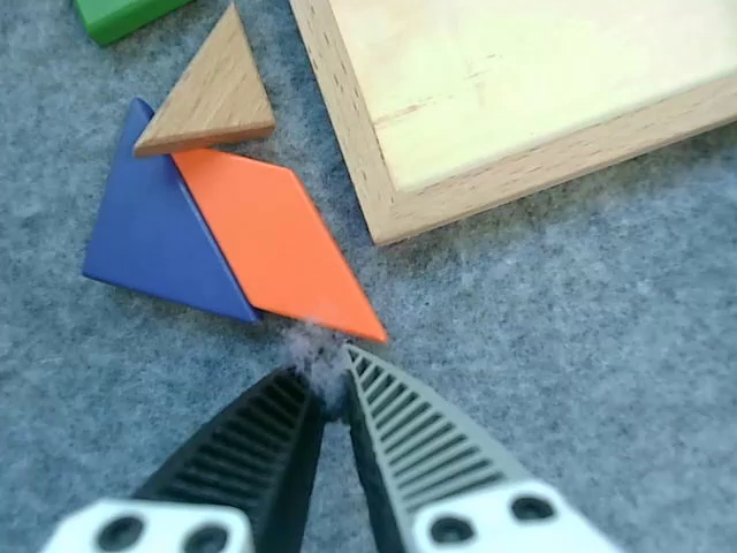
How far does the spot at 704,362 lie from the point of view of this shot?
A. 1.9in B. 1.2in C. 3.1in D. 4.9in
D. 4.9in
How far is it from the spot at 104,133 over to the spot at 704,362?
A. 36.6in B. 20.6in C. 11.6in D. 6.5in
D. 6.5in
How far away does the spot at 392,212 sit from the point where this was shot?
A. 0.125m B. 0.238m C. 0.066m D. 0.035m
A. 0.125m
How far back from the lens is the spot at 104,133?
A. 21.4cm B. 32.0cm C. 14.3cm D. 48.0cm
C. 14.3cm
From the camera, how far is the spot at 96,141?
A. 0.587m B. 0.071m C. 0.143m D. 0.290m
C. 0.143m
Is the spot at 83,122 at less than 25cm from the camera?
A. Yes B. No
A. Yes
